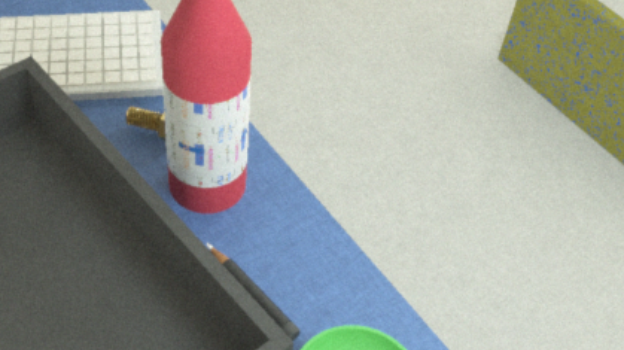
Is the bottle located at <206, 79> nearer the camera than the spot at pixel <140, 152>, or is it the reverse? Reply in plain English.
The bottle located at <206, 79> is closest.
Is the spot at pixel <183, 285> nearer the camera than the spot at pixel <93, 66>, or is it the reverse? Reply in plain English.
The spot at pixel <183, 285> is closest.
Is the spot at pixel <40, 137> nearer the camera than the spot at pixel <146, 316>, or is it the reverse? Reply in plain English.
The spot at pixel <146, 316> is closest.
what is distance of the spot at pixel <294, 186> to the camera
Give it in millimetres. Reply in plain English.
I'd estimate 867mm.
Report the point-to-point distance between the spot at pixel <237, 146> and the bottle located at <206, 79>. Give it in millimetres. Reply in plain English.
~100mm
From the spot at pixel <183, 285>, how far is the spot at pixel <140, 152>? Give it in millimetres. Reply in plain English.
About 171mm.
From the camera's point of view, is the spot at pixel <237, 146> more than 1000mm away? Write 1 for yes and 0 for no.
0
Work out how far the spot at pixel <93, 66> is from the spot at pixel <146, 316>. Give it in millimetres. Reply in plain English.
About 308mm, straight-line.
